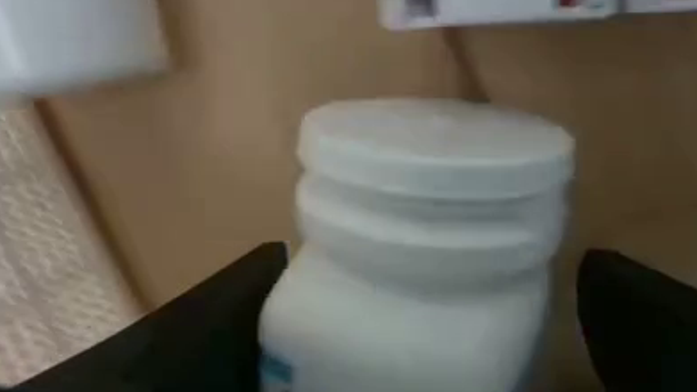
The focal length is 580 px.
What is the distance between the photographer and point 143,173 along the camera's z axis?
5.14 inches

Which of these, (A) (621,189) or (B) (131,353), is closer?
(B) (131,353)

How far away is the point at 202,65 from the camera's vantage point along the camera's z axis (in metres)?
0.12

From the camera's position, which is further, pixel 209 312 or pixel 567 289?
pixel 567 289

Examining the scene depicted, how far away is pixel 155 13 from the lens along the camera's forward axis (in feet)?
0.36

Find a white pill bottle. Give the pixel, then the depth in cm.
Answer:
(421, 252), 7.0 cm

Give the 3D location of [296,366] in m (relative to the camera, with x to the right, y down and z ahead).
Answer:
(-0.007, 0.022, 0.077)

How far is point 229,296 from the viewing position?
8.3 cm

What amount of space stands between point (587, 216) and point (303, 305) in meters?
0.06

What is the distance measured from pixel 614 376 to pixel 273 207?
0.233ft

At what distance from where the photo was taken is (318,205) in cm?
7.7

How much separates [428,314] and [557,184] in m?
0.02

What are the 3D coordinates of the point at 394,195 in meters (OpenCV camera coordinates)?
(0.006, 0.000, 0.071)

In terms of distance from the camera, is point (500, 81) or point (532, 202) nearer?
point (532, 202)

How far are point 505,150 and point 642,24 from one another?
0.126ft

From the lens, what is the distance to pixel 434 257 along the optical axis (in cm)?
7.0

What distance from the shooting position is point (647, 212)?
0.319 feet

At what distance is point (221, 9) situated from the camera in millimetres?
111
